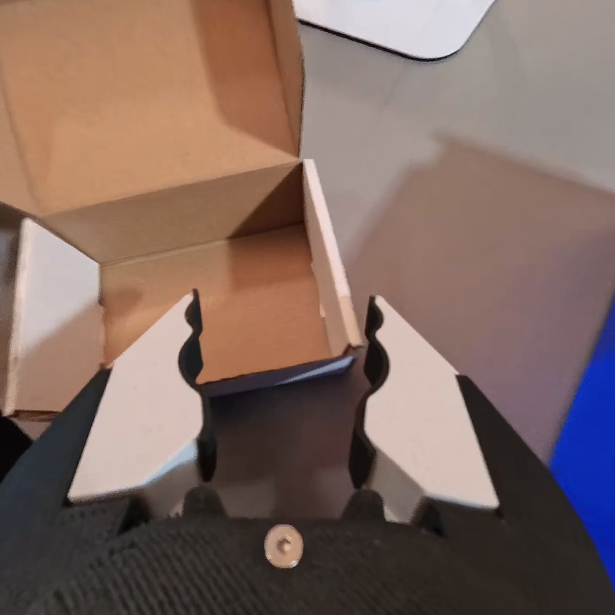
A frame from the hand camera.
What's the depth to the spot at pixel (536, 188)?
around 0.227 metres
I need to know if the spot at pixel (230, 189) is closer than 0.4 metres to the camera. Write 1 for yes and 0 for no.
1
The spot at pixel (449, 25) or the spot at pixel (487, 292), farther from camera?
the spot at pixel (449, 25)
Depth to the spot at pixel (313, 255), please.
around 0.205 metres
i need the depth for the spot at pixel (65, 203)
around 0.165 metres
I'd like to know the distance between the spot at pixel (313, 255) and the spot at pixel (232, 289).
around 0.055 metres
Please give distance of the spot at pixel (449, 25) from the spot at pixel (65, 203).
around 0.319 metres
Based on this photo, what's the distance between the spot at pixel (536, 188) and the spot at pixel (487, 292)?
around 0.084 metres
